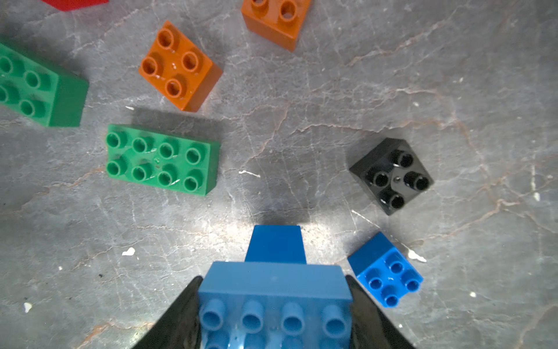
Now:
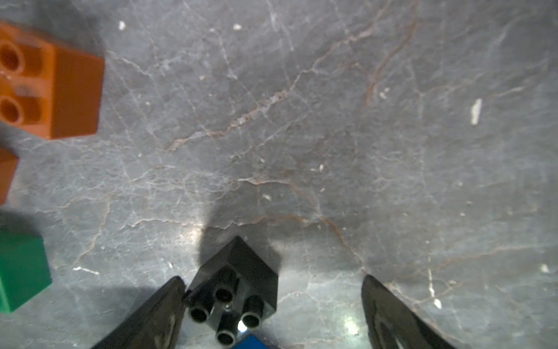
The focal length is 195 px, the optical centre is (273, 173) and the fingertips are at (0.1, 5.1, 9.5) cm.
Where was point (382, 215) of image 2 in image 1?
[501, 119]
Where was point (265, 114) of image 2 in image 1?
[427, 38]
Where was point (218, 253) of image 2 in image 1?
[372, 151]
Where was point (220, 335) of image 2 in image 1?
[394, 198]
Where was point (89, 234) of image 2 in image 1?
[262, 139]
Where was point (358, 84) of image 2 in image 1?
[496, 16]
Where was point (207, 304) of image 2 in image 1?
[388, 171]
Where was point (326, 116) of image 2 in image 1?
[470, 39]
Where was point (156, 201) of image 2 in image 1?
[326, 109]
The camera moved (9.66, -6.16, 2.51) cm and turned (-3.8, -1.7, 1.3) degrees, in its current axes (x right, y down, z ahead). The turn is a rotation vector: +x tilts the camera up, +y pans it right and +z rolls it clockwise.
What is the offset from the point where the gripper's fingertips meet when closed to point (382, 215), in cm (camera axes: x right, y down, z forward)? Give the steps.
Match in image 1: (501, 119)
Lens distortion: small
Without the rotation = (501, 119) rotated by (3.8, 1.7, -1.3) degrees = (519, 97)
Disparity in x = 519 − 382 = 137 px
Pixels from centre = 519 − 273 = 246 px
Depth = (focal length × move right − pixels from centre × move ahead) ÷ disparity = (195 × 9.66 − 246 × 2.51) ÷ 137 = (1883.7 − 617.46) ÷ 137 = 1266.24 ÷ 137 = 9.2 cm
Right of the camera = (x − centre x) × depth ÷ focal length = (382 − 273) × 9.2 ÷ 195 = 5.1 cm
Down from the camera = (y − centre y) × depth ÷ focal length = (215 − 173) × 9.2 ÷ 195 = 2.0 cm
From the fingertips = (right, down, depth) − fingertips = (5.1, 2.0, 9.2) − (0.1, 5.1, 9.5) = (5.0, -3.1, -0.3) cm
Would closing now pinch that exact spot? no
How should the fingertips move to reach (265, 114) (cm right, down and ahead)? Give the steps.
Match in image 1: (427, 38)
Lens distortion: small
Without the rotation = (427, 38) rotated by (3.8, 1.7, -1.3) degrees = (442, 10)
Disparity in x = 442 − 265 = 177 px
Pixels from centre = 442 − 273 = 169 px
Depth = (focal length × move right − pixels from centre × move ahead) ÷ disparity = (195 × 9.66 − 169 × 2.51) ÷ 177 = (1883.7 − 424.19) ÷ 177 = 1459.51 ÷ 177 = 8.2 cm
Right of the camera ≈ -0.3 cm
Down from the camera ≈ -2.3 cm
From the fingertips = (right, down, depth) − fingertips = (-0.3, -2.3, 8.2) − (0.1, 5.1, 9.5) = (-0.4, -7.4, -1.3) cm
Would closing now pinch that exact spot? no
